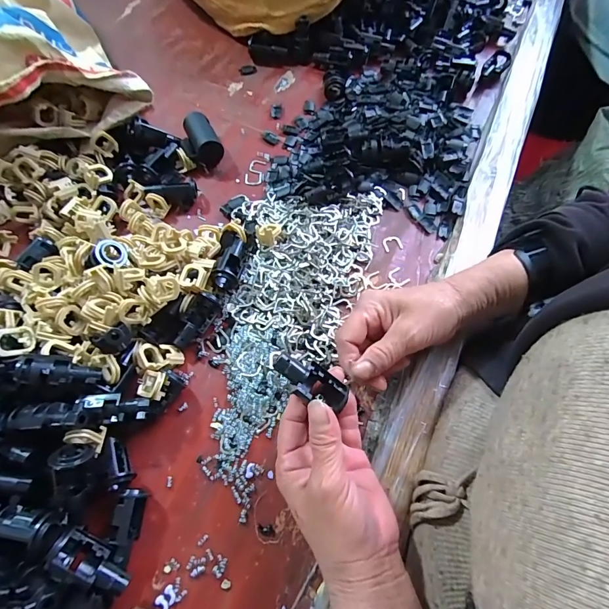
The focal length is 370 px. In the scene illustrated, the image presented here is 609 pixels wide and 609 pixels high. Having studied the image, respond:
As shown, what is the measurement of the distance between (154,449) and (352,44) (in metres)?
0.560

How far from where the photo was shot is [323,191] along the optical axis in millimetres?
386

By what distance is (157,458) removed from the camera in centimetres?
29.5

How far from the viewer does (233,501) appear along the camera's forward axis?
11.12 inches

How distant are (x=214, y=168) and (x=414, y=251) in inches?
9.82

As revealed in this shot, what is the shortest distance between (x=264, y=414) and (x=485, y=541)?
7.27 inches

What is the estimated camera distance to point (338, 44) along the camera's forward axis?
20.35 inches

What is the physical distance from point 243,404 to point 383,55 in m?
0.525

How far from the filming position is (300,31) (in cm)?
49.4

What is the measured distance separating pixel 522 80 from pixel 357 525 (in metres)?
0.578

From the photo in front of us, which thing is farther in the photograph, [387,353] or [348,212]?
[348,212]

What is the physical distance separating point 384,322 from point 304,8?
449mm

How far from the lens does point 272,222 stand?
1.276 ft

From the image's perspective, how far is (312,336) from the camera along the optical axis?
331mm

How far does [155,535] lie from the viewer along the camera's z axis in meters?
0.273

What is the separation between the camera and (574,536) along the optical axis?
0.127 m

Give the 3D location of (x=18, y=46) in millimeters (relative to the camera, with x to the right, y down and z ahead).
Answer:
(-267, -241, 343)

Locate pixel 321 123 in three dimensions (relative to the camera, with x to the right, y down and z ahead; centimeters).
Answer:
(2.2, -22.8, 46.1)

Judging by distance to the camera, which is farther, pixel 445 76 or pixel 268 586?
pixel 445 76

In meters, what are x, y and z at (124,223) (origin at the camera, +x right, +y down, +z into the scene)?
(-0.194, -0.087, 0.396)

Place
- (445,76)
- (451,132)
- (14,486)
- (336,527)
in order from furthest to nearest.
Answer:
1. (445,76)
2. (451,132)
3. (14,486)
4. (336,527)

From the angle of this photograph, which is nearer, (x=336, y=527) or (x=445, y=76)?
(x=336, y=527)

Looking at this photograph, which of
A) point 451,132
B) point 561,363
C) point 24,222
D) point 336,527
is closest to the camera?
point 561,363
